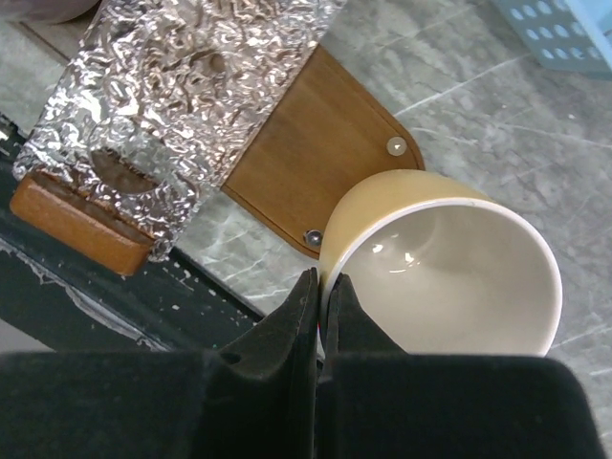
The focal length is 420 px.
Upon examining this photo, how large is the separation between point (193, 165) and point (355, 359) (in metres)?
0.171

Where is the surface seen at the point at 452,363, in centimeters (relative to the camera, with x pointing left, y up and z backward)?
(-1.2, -1.1, -3.2)

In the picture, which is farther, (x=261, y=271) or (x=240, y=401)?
(x=261, y=271)

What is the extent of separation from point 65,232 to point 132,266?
31 mm

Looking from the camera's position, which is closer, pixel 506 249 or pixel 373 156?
pixel 506 249

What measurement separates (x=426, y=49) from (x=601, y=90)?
123 millimetres

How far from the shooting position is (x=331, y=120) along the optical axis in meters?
0.239

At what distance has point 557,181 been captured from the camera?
0.278 meters

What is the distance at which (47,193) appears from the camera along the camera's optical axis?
18.6 centimetres

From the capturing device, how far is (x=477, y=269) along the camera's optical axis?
16.8cm

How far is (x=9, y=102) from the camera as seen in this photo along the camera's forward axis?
26.6 cm

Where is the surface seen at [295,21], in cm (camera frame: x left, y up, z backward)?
(0.4, 8.5, -17.0)

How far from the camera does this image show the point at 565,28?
0.610 ft

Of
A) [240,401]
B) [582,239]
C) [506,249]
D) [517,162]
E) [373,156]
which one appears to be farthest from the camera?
[582,239]

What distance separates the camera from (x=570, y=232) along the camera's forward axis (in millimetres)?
291

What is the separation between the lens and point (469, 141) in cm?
26.9

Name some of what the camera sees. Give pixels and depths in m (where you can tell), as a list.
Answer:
- crinkled clear holder [179,86]
- dark-brown wooden tray [313,153]: 0.247 m

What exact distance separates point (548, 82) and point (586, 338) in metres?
0.214
